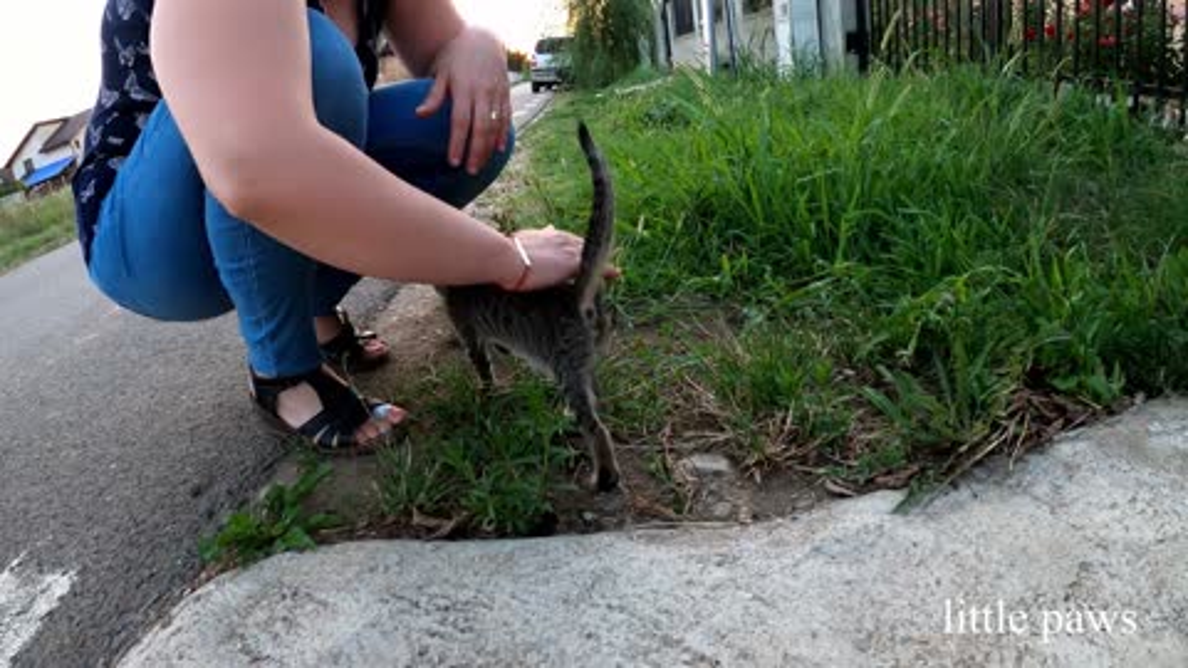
Is the blue jeans's width bigger than 0.9 m? Write 1 for yes and 0 for no.
0
How much distance separates the camera from the tabby kitten? In metres, please. No need to be exact. Digits only.
1.7
Judging from the image, how far is the blue jeans at pixel (243,261) from the tabby kitten at pixel (553,325)? In metres, please. No need to be exact. Digits only.
0.4
What depth does the camera see the blue jeans at? In metres, please. No need to be exact. Digits only.
1.7
